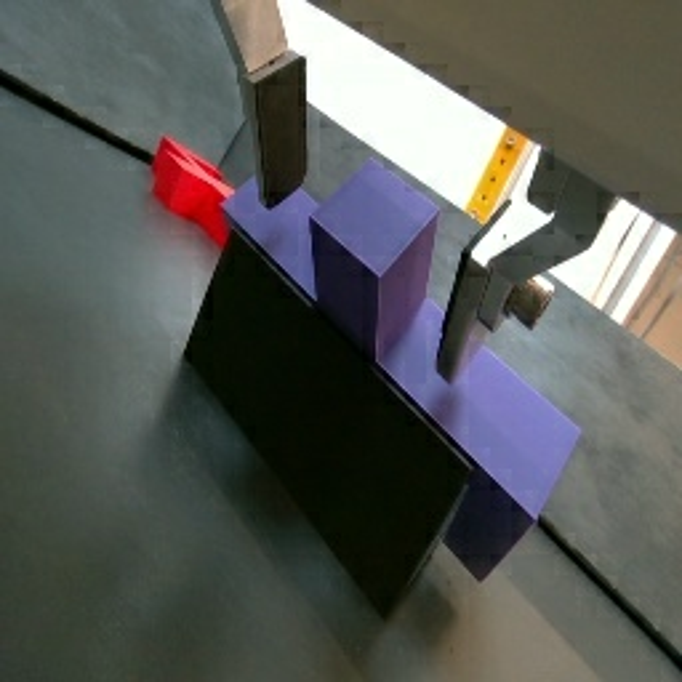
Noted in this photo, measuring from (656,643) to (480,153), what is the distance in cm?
47.8

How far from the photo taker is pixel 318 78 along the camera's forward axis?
2.338ft

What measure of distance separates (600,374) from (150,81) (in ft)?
1.627

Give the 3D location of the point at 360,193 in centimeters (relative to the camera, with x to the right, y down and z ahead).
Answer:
(0.9, -3.7, 13.8)

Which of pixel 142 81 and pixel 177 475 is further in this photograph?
pixel 142 81

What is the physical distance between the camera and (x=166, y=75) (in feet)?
1.484

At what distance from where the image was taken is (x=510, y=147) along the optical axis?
513 mm

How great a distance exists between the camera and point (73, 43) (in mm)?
362

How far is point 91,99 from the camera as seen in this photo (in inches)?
14.69

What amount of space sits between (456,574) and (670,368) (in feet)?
1.071

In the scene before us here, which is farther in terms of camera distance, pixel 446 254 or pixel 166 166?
pixel 446 254

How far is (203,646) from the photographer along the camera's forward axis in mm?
94

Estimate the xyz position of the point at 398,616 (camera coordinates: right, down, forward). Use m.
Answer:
(0.022, 0.070, 0.143)

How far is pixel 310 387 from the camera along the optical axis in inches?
6.10

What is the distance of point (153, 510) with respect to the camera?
0.113 metres

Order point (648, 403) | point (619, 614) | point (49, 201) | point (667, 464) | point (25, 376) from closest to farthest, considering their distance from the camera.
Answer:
point (25, 376) → point (49, 201) → point (619, 614) → point (667, 464) → point (648, 403)

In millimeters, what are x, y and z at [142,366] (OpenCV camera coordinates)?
(-73, 6, 160)

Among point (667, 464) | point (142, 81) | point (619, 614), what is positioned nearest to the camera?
point (619, 614)

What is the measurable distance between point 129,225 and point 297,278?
6.24 inches

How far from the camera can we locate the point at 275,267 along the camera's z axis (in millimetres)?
170

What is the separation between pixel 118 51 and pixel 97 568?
42.8 centimetres

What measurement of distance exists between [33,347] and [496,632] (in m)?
0.191
